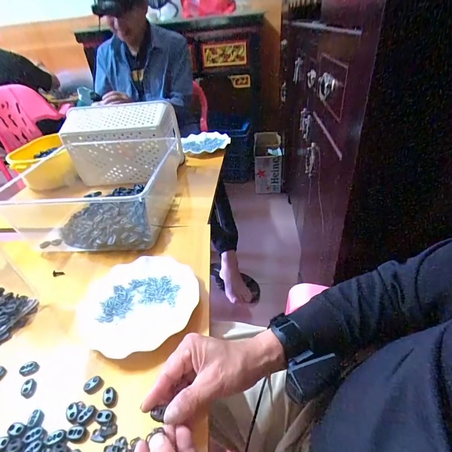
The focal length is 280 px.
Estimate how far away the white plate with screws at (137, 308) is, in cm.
47.1
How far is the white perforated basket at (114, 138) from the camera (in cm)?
79.8
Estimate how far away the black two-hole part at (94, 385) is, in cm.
36.6
